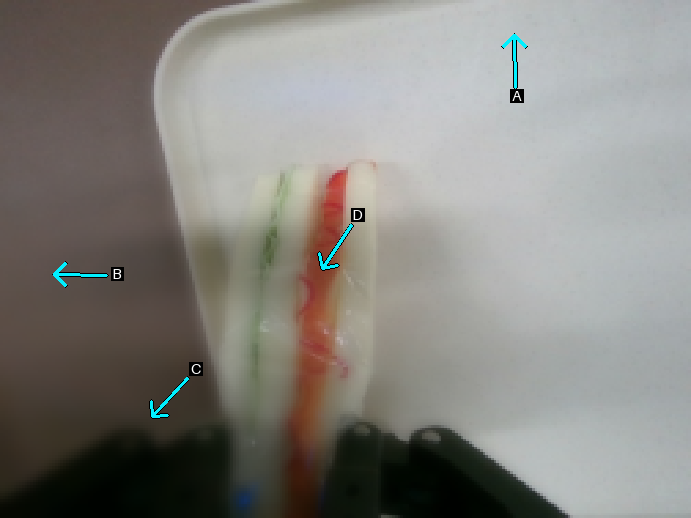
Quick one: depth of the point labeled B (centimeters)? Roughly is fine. Its depth is about 22 centimeters.
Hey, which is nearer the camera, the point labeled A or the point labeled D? Should be the point labeled D.
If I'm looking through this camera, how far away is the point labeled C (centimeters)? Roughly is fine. The camera is 23 centimeters from the point labeled C.
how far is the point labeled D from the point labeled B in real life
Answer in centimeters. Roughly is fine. The distance is about 16 centimeters.
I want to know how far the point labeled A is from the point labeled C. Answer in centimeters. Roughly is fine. Estimated: 26 centimeters.
